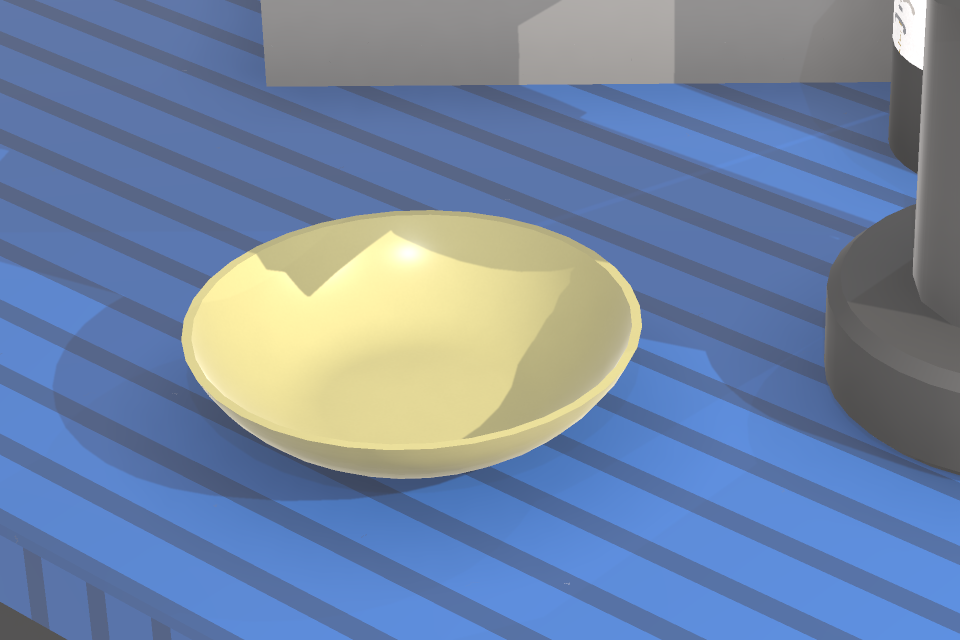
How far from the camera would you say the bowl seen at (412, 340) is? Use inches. 39
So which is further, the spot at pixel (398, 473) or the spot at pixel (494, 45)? spot at pixel (494, 45)
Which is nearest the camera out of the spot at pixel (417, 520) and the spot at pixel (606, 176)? spot at pixel (417, 520)
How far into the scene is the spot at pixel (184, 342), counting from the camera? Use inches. 37
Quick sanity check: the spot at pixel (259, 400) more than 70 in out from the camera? no
